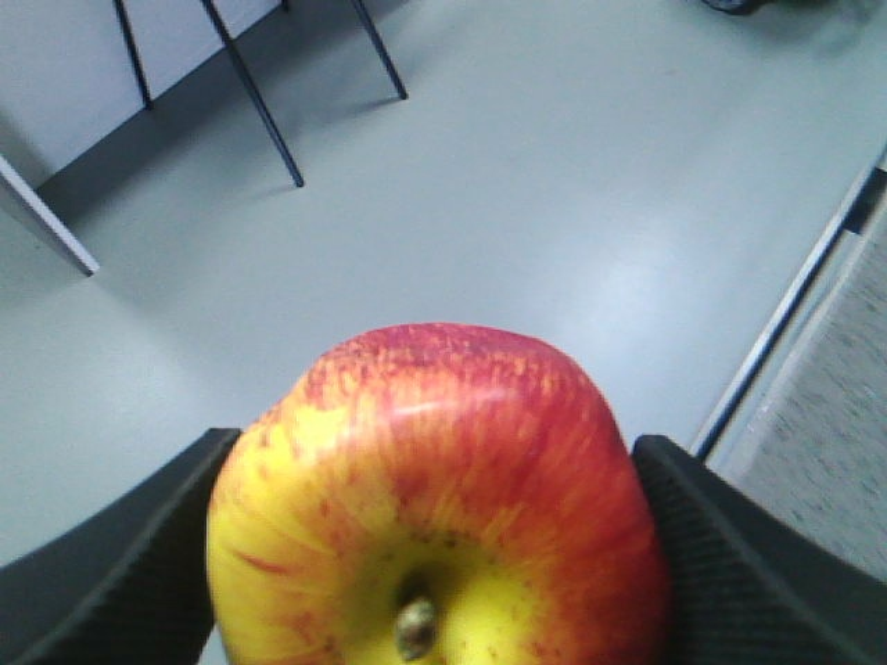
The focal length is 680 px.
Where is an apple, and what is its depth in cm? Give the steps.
Pixel: (435, 504)
Opposite edges: (214, 493), (642, 493)
Span in pixels = 642 - 214 = 428 px
Real span: about 5.7 cm
Depth = focal length * real span / span in pixels = 680 * 5.7 / 428 = 9.1 cm
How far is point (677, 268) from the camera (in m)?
1.348
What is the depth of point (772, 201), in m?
1.413
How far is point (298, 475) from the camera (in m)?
0.084
